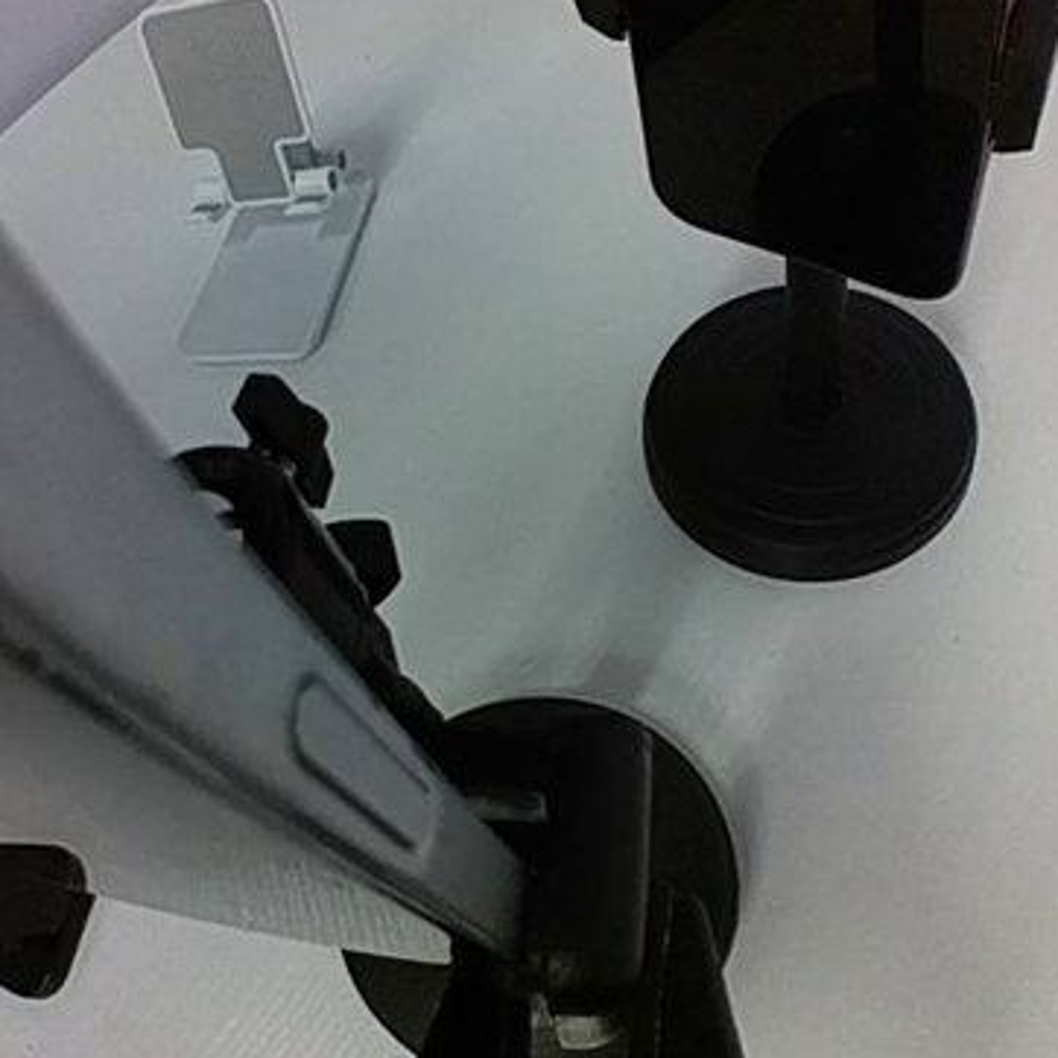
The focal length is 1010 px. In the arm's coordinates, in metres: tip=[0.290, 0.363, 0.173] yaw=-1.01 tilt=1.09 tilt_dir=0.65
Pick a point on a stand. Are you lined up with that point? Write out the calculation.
Stand: at (811, 416)
Going straight down, the gripper lands at: (663, 1034)
Offset right in the picture ≈ 0.062 m
Offset up in the picture ≈ 0.180 m
Picture right, in the arm's axes = (cos(yaw), sin(yaw)) = (cos(-1.01), sin(-1.01)) = (0.532, -0.847)
Picture up, in the arm's axes = (-sin(yaw), cos(yaw)) = (0.847, 0.532)
Move = offset right × picture right + offset up × picture up = 0.062 × (0.532, -0.847) + 0.180 × (0.847, 0.532) = (0.185, 0.043) m
Goal = tip + move = (0.290, 0.363) + (0.185, 0.043) = (0.475, 0.406) m
Distance to move = √(0.185² + 0.043²) = 0.190 m
Lined up (within 0.02 m)? 0.190 ≥ 0.02, so no
